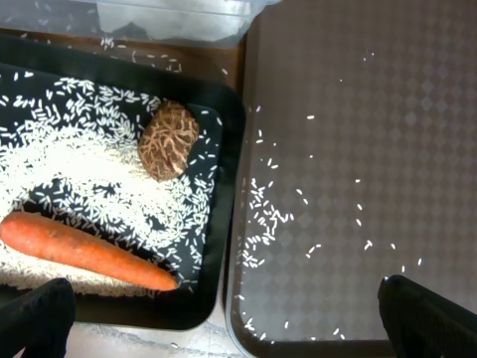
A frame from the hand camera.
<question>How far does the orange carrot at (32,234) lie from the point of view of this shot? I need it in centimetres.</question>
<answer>22.8 cm</answer>
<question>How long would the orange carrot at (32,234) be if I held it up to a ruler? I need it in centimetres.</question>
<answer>12.6 cm</answer>
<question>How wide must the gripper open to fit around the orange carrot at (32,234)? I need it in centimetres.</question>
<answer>2.4 cm</answer>
